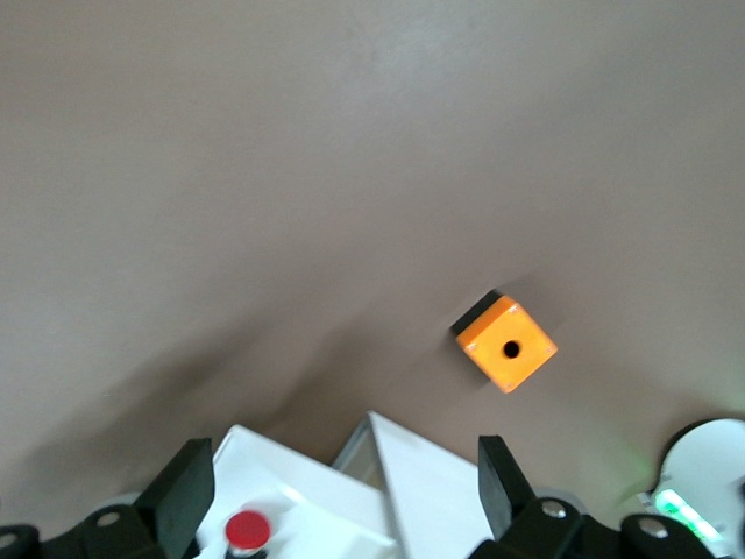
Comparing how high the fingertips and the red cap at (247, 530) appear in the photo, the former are higher.
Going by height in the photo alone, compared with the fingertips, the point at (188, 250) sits higher.
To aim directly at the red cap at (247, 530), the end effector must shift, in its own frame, down.
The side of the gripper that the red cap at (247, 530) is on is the left.
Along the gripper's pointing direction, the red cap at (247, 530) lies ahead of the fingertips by 220 mm.
